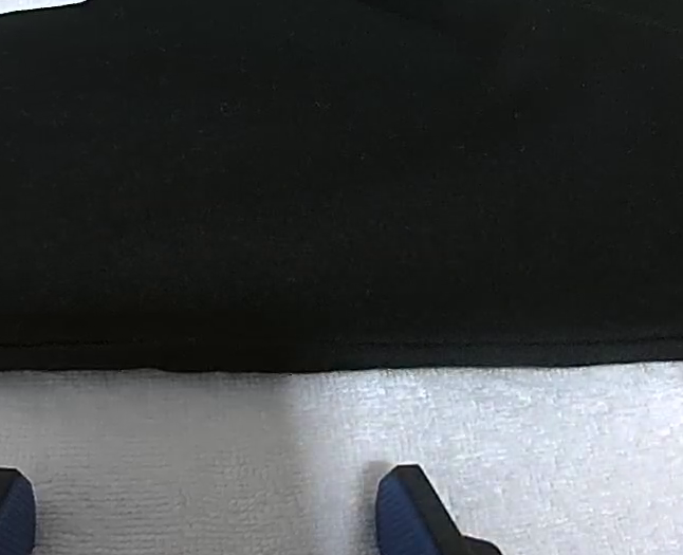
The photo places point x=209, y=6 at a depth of 23.1 centimeters.
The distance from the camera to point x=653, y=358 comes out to 15.8 centimeters.
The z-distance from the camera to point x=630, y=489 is 13.3 centimeters.
